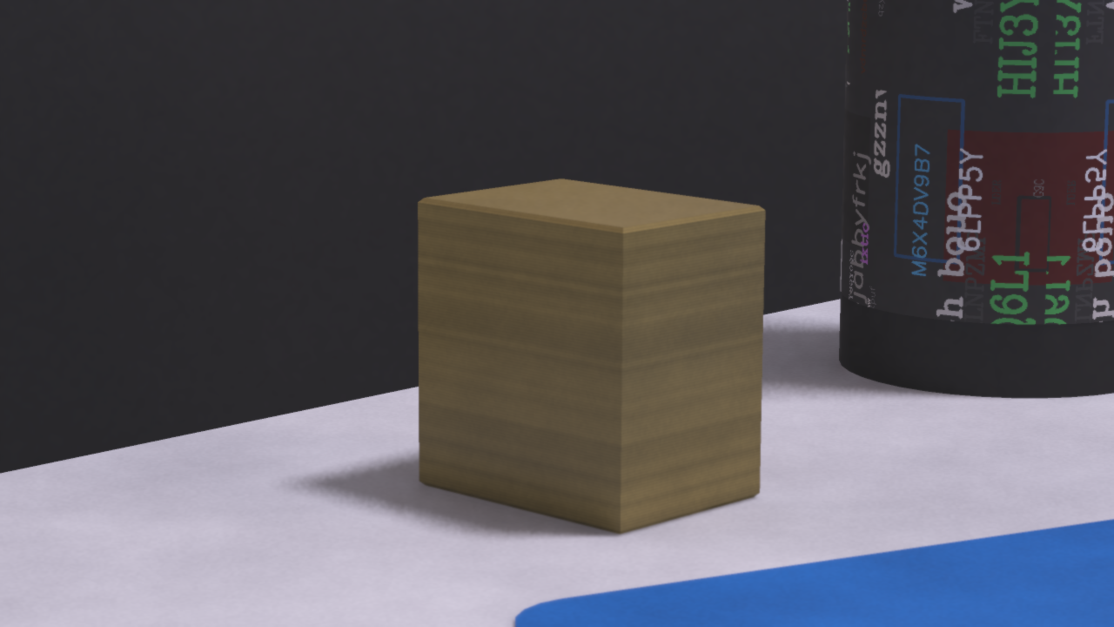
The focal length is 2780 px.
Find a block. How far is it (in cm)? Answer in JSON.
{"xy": [591, 350], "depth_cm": 44.9}
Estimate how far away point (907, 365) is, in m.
0.562
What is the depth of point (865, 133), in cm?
56.5
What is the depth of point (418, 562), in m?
0.434
